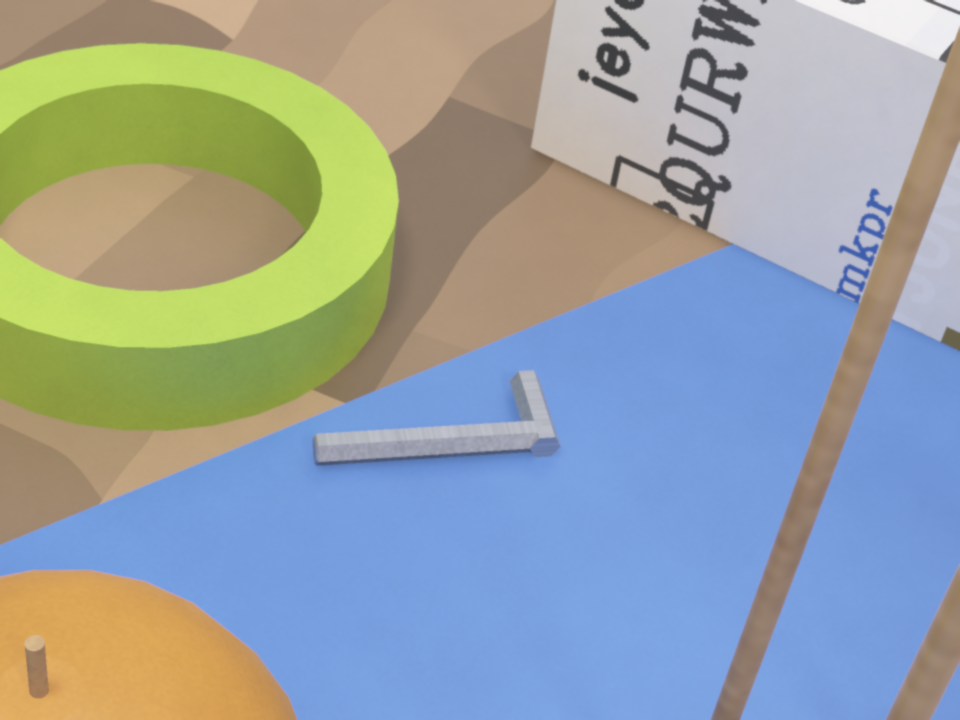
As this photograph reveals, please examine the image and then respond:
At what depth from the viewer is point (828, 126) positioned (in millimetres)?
397

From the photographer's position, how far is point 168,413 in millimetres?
359

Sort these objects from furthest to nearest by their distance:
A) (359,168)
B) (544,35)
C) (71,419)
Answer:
(544,35) → (359,168) → (71,419)

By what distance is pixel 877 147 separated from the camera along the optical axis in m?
0.393

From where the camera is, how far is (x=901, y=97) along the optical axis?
1.255 ft

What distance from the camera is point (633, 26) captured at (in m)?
0.412

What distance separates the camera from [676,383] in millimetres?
391

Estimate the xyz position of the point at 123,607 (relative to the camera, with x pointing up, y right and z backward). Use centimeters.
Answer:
(-3.5, -5.0, -24.2)

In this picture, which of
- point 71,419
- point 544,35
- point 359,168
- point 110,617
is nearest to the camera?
point 110,617

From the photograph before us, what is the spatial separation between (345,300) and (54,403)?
6.5cm

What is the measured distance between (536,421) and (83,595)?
0.474 feet

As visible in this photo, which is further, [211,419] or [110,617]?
[211,419]

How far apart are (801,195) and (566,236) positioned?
0.058 metres

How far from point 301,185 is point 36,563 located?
0.398ft

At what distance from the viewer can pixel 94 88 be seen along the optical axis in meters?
0.408

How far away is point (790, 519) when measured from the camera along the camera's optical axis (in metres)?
0.241

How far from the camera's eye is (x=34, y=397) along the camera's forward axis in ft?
1.176

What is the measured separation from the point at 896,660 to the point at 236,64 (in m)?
0.211

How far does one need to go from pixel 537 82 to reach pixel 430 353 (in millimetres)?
118

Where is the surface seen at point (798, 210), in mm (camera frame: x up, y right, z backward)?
(36, 77, -414)

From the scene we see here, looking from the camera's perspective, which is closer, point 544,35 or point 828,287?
point 828,287

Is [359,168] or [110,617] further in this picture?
[359,168]

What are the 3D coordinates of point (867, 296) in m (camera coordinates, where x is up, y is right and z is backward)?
(0.008, 0.048, -0.213)
